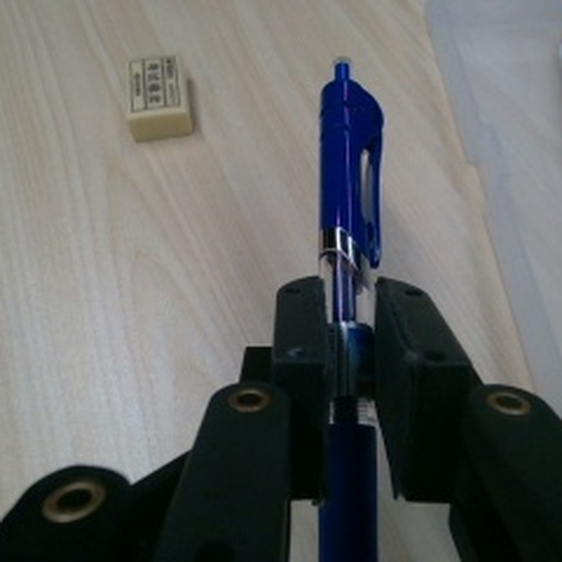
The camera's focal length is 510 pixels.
> Mirror the photo across its vertical centre line. From the cream eraser at (x=158, y=111), which way is the blue pen at (x=350, y=139) now, right or left? Return JSON.
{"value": "left"}
> A curtain drawn across the picture starting from the right side would cover which first, the cream eraser at (x=158, y=111) or the blue pen at (x=350, y=139)? Return JSON.
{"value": "the blue pen"}
> If the cream eraser at (x=158, y=111) were put where the blue pen at (x=350, y=139) is and the blue pen at (x=350, y=139) where the cream eraser at (x=158, y=111) is, would the blue pen at (x=350, y=139) be moving toward the camera? Return JSON.
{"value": "no"}
